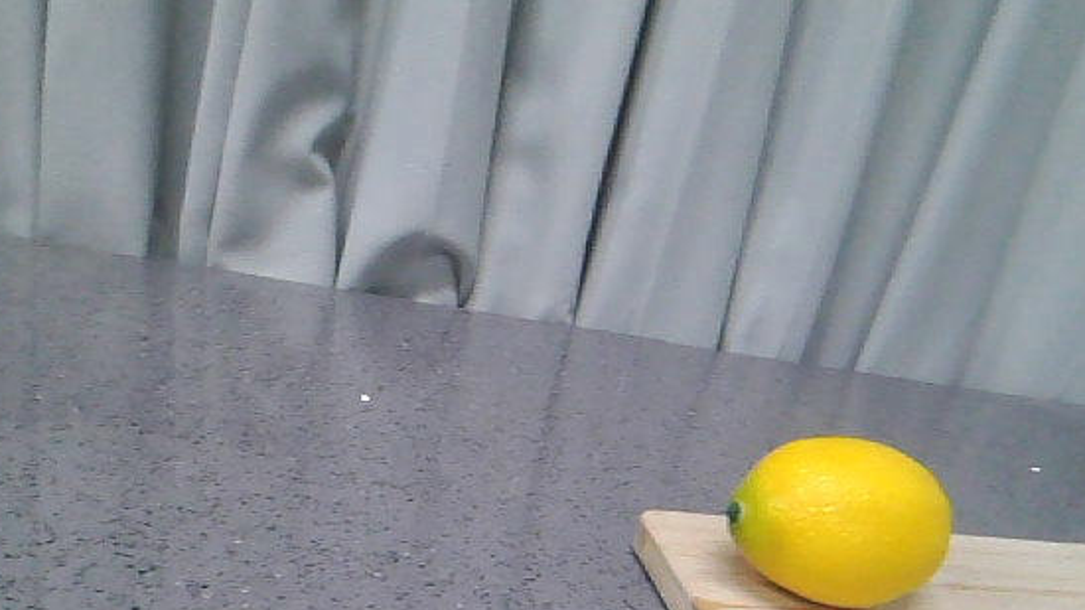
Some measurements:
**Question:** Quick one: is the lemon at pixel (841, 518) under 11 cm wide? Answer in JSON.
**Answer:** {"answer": true}

